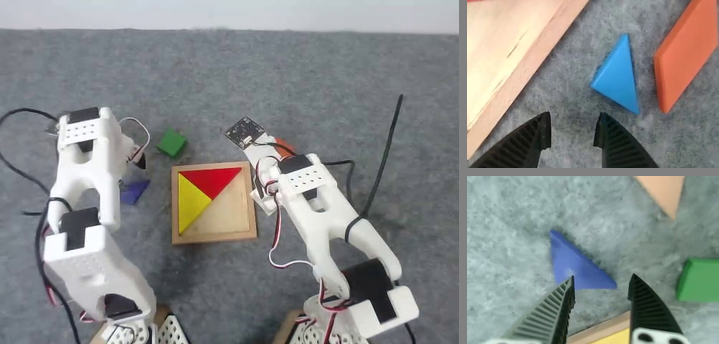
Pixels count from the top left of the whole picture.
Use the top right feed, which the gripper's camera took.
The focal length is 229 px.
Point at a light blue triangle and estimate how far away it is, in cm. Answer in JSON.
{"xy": [619, 76], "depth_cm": 12.8}
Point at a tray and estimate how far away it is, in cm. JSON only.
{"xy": [477, 53], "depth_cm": 12.6}
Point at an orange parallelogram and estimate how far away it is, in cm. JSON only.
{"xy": [685, 45], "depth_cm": 12.5}
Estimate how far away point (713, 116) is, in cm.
14.9
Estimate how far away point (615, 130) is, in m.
0.111
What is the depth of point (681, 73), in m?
0.129
